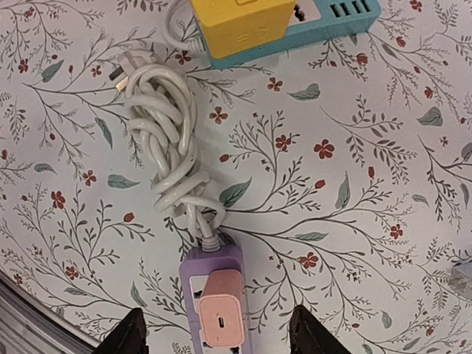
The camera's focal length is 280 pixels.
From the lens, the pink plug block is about 6.3 inches away.
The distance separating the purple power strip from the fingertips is 4.3 inches.
